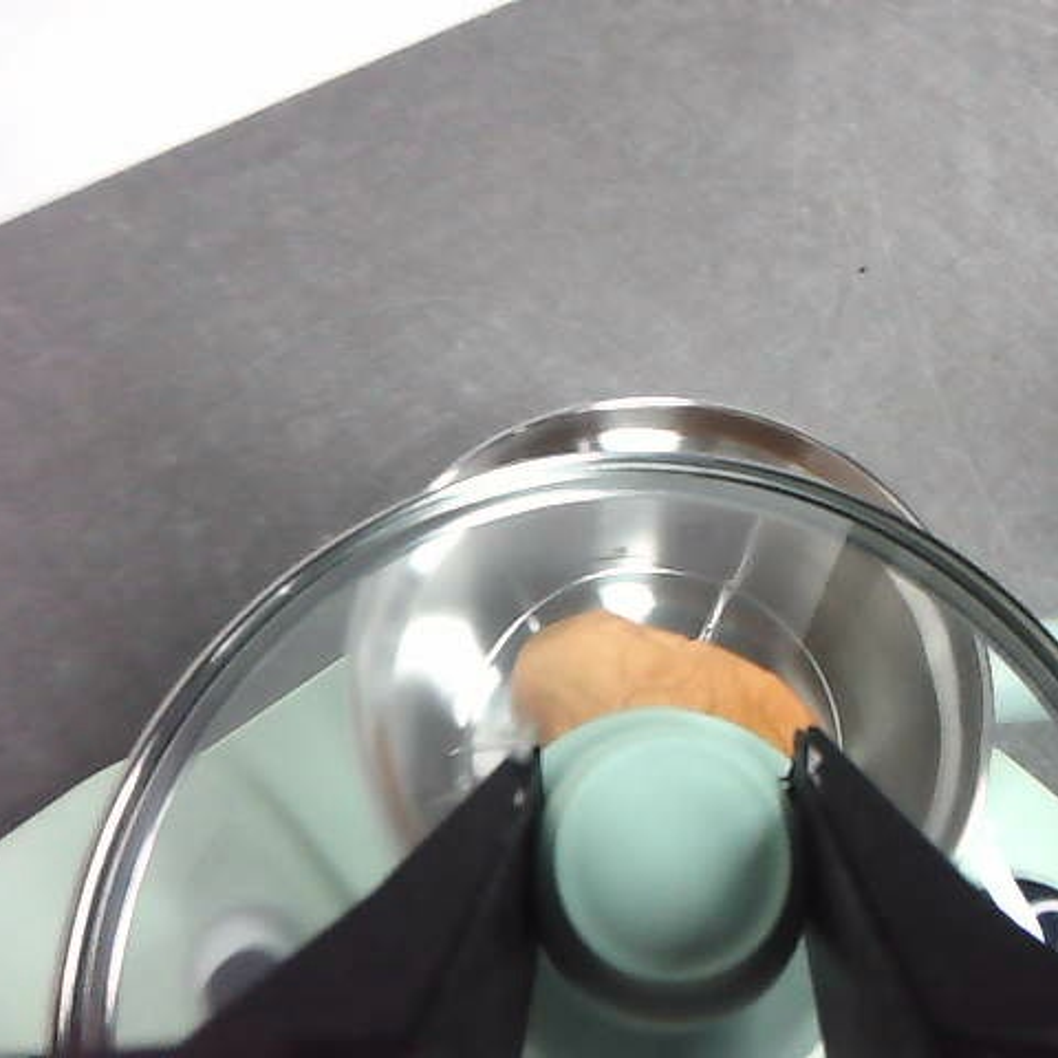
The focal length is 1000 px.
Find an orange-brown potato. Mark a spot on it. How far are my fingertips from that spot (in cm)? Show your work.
Where the fingertips would meet: at (676, 770), depth ≈ 12.3 cm
Orange-brown potato: at (642, 664), depth ≈ 19.0 cm
Forward = object depth - fingertip depth = 19.0 - 12.3 = 6.7 cm
Right of the fingertips ≈ -0.6 cm
Down from the fingertips ≈ -0.4 cm
Total distance = √(forward² + right² + down²) = √(6.7² + (-0.6)² + (-0.4)²) = 6.7 cm
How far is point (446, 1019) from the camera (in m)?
0.078
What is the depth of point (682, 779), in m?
0.103
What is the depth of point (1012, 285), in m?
0.533
